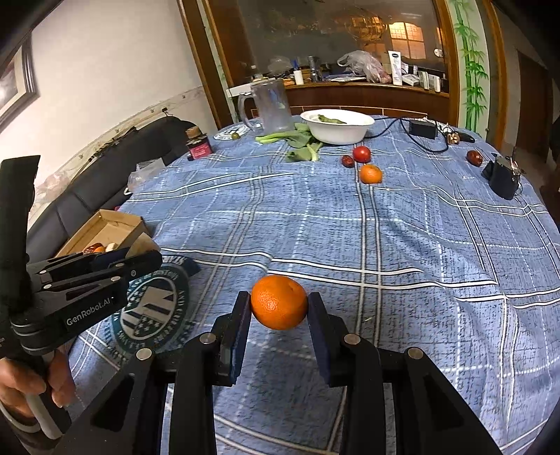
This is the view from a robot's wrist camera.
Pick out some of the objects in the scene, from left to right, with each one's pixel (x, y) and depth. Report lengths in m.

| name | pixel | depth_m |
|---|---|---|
| cardboard box | [105, 227] | 0.364 |
| clear plastic bag | [145, 170] | 0.762 |
| small jar | [198, 143] | 0.467 |
| clear plastic pitcher | [270, 97] | 0.410 |
| clear plastic bag | [278, 65] | 0.990 |
| white tube | [299, 80] | 0.848 |
| green leafy vegetable | [307, 147] | 0.403 |
| small dark red fruit | [347, 161] | 0.316 |
| white bowl | [356, 126] | 0.334 |
| red tomato | [361, 154] | 0.315 |
| black power adapter | [427, 130] | 0.368 |

